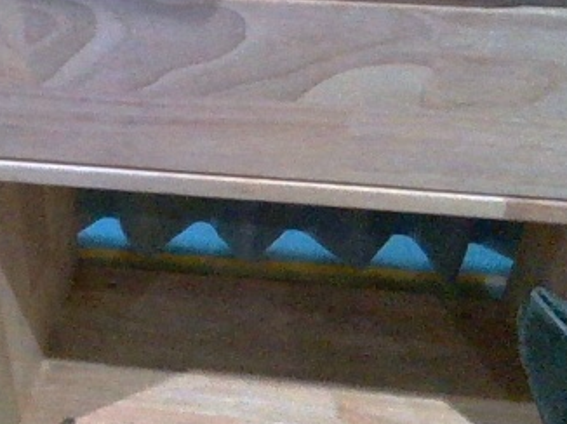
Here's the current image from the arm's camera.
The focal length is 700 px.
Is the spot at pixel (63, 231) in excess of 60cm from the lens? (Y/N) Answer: Y
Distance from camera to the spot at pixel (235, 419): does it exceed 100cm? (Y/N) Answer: N
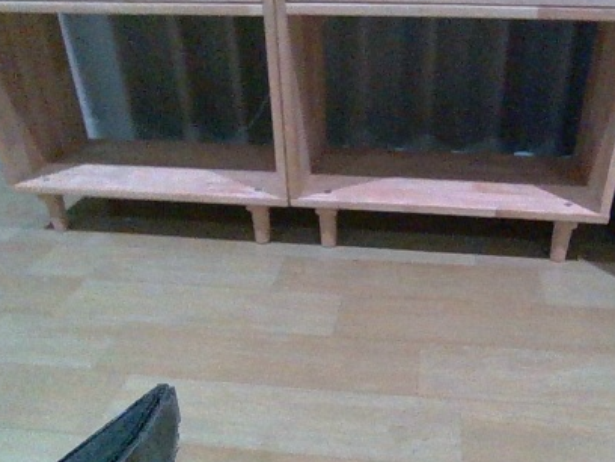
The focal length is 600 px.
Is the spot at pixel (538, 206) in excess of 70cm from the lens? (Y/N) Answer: Y
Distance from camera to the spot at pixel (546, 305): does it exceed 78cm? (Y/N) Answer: Y
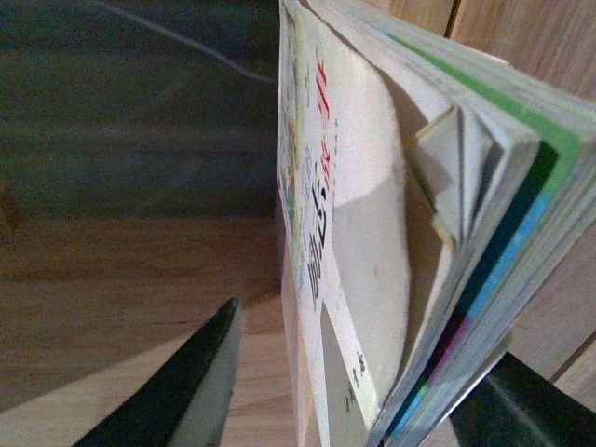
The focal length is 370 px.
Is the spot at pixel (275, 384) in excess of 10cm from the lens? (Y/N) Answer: Y
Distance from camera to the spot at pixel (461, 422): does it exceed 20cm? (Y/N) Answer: N
